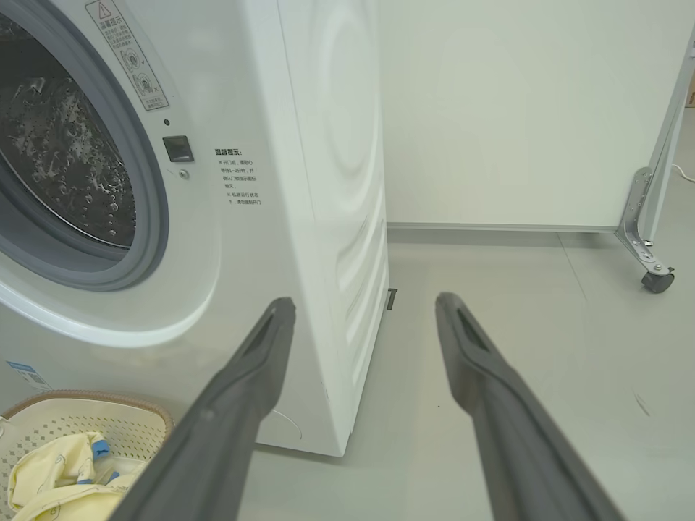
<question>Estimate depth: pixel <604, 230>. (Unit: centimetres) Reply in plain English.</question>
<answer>From where the picture was taken, pixel <604, 230> is about 90.0 centimetres away.</answer>
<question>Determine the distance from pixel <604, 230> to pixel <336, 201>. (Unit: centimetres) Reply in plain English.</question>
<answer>In the real scene, pixel <604, 230> and pixel <336, 201> are separated by 83.8 centimetres, point to point.</answer>
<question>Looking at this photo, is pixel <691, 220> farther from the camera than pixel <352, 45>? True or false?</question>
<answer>true</answer>
